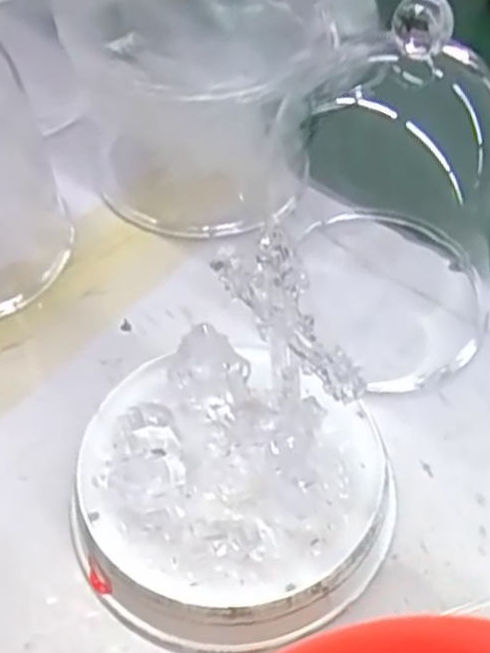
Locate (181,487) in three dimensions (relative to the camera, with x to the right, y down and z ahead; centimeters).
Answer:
(-2.8, 7.1, 33.2)

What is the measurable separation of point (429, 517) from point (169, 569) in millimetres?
131

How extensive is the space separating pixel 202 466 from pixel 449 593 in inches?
5.08

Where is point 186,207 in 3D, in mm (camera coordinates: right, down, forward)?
(-35, -71, 489)

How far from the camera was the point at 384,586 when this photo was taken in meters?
0.34

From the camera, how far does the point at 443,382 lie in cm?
41.2

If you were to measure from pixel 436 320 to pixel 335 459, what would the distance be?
13.0 centimetres

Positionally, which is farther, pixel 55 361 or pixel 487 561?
pixel 55 361

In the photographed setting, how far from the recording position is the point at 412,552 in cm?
35.2

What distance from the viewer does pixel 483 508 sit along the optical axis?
1.207 ft

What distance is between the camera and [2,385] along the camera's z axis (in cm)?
42.2

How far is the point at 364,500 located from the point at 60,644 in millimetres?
149

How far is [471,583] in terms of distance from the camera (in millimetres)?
343

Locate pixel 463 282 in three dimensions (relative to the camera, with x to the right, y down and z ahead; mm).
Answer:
(128, -25, 450)

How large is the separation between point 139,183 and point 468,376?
0.24 metres

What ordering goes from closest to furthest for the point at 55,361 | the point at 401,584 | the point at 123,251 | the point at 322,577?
the point at 322,577, the point at 401,584, the point at 55,361, the point at 123,251

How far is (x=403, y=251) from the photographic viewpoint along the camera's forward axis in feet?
1.51

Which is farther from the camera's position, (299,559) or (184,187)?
(184,187)

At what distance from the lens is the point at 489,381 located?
41.6cm

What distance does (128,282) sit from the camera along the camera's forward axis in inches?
18.16

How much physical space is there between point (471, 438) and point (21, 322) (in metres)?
0.26

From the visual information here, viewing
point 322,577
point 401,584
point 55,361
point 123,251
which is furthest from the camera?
point 123,251

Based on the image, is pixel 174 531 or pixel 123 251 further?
pixel 123 251
